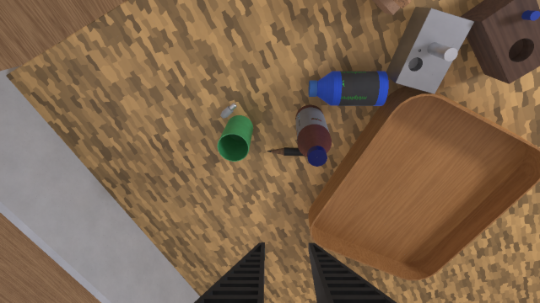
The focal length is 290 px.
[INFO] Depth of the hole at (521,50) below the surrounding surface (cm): 2.4 centimeters
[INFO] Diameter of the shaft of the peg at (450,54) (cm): 1.8 centimeters
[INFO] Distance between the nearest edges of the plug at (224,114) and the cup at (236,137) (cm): 0.7 centimeters
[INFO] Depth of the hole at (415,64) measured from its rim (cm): 1.9 centimeters
